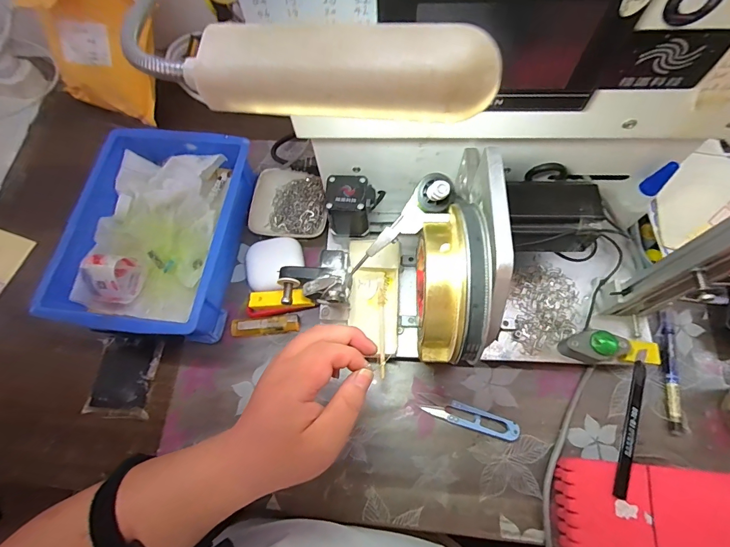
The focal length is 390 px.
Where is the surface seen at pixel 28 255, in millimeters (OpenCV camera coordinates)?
(-462, -24, 533)

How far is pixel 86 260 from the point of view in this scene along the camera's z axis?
1.431 ft

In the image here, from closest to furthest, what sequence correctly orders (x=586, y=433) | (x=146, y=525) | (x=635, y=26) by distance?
1. (x=635, y=26)
2. (x=146, y=525)
3. (x=586, y=433)

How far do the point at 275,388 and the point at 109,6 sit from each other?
1.973ft

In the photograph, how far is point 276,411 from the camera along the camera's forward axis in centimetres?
24.1

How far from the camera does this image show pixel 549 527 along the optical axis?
1.180 feet

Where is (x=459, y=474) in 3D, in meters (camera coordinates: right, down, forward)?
(0.095, 0.201, 0.386)

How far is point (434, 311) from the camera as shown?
0.26 meters

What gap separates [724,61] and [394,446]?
1.287 feet

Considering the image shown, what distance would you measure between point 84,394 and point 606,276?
59.3 centimetres

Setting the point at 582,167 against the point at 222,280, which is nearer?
the point at 582,167

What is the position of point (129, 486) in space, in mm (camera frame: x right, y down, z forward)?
(-178, 161, 293)

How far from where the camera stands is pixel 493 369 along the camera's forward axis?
422mm

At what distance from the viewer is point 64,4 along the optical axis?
17.83 inches

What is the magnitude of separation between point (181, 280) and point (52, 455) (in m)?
0.23

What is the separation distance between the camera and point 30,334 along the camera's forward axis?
1.551 feet

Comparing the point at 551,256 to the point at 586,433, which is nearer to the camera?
the point at 586,433

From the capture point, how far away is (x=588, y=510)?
0.35 metres

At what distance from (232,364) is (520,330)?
0.32m

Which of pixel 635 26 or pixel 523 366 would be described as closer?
pixel 635 26

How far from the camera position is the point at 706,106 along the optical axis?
258 millimetres

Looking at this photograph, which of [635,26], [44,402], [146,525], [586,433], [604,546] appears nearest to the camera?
[635,26]

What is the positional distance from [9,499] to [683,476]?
687 millimetres
